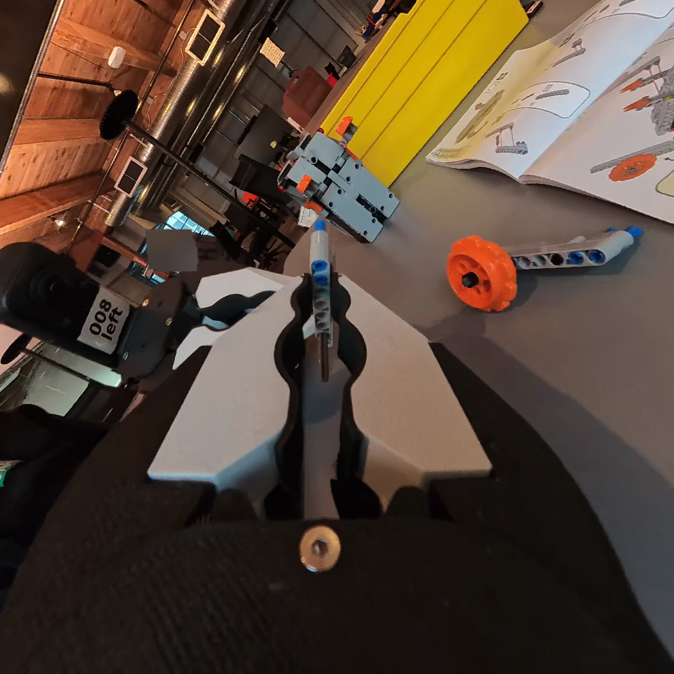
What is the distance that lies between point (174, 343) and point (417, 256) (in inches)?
7.50

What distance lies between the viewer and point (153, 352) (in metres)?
0.216

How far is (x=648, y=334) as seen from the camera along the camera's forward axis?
0.120 metres

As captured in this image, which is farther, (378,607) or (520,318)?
(520,318)

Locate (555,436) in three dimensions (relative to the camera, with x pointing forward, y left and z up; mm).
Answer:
(128, -77, -34)

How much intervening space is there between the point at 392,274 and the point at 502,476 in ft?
0.790

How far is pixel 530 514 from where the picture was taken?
0.062 m

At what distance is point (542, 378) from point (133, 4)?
664.0 centimetres

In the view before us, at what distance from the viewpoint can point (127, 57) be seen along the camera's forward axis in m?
4.163

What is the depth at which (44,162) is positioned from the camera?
4637 mm

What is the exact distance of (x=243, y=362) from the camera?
90mm

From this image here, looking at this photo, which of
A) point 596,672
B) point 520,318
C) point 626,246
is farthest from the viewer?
point 520,318

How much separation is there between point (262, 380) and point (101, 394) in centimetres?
377.9

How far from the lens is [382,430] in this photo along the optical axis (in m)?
0.074

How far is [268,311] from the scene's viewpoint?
10.9cm

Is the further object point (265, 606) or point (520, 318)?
point (520, 318)

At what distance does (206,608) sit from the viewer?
0.047 meters

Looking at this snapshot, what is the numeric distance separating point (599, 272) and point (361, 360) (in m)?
0.118

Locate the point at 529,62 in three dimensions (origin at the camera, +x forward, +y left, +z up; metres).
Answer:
(0.285, -0.166, 0.239)

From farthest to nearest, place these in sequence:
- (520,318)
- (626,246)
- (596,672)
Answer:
(520,318) → (626,246) → (596,672)

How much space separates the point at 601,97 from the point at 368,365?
214 millimetres

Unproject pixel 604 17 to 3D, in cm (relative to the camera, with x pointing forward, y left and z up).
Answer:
(20.0, -16.3, 19.6)
